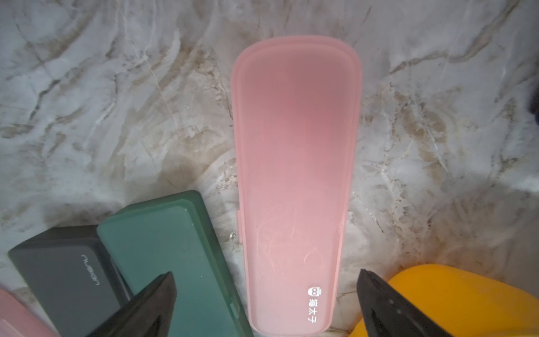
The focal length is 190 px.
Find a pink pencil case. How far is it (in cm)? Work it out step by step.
Pixel: (294, 163)
Endpoints: (238, 186), (351, 186)
Span in pixels = 351 - 238 = 113 px
Physical span ~ 8.0 cm
Distance = focal length * physical span / span in pixels = 190 * 8.0 / 113 = 13.5 cm
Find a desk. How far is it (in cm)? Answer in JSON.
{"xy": [87, 101], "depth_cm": 12.7}
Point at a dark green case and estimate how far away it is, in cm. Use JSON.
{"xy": [169, 239], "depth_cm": 13.2}
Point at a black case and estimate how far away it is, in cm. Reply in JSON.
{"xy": [66, 277], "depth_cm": 14.3}
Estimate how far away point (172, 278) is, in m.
0.093
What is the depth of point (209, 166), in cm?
14.0
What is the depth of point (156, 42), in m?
0.115
